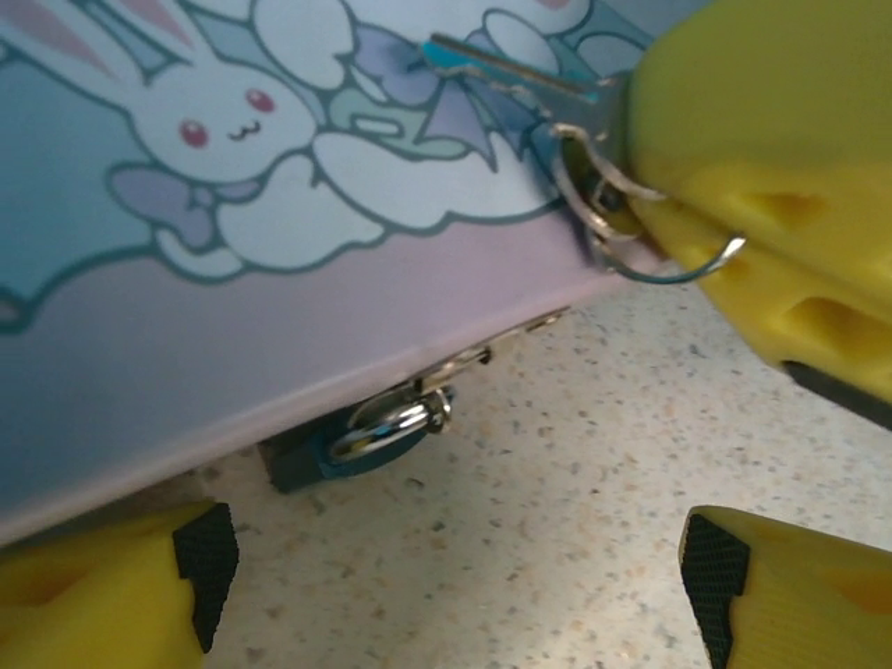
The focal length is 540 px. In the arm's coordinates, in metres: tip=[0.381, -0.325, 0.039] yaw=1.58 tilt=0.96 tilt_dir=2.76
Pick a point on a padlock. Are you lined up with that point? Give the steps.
Padlock: pixel (329, 449)
Going straight down, the gripper lands at: (395, 536)
Error right in the picture ~ -0.021 m
Error up in the picture ~ 0.014 m
Picture right, in the arm's axes = (cos(yaw), sin(yaw)) = (cos(1.58), sin(1.58)) = (-0.009, 1.000)
Picture up, in the arm's axes = (-sin(yaw), cos(yaw)) = (-1.000, -0.009)
Move = error right * picture right + error up * picture up = -0.021 * (-0.009, 1.000) + 0.014 * (-1.000, -0.009) = (-0.014, -0.021) m
Target = tip + move = (0.381, -0.325) + (-0.014, -0.021) = (0.367, -0.346) m
Length of the move = sqrt((-0.014)**2 + (-0.021)**2) = 0.025 m
Lined up (within 0.02 m)? 0.025 >= 0.02, so no
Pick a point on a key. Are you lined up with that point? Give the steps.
Key: pixel (517, 73)
Going straight down, the gripper lands at: (395, 536)
Error right in the picture ~ -0.021 m (as if seen from straight overhead; perspective puts the point's pixel right of the landing spot)
Error up in the picture ~ 0.045 m
Picture right, in the arm's axes = (cos(yaw), sin(yaw)) = (cos(1.58), sin(1.58)) = (-0.009, 1.000)
Picture up, in the arm's axes = (-sin(yaw), cos(yaw)) = (-1.000, -0.009)
Move = error right * picture right + error up * picture up = -0.021 * (-0.009, 1.000) + 0.045 * (-1.000, -0.009) = (-0.045, -0.021) m
Target = tip + move = (0.381, -0.325) + (-0.045, -0.021) = (0.336, -0.346) m
Length of the move = sqrt((-0.045)**2 + (-0.021)**2) = 0.050 m
Lined up (within 0.02 m)? 0.050 >= 0.02, so no
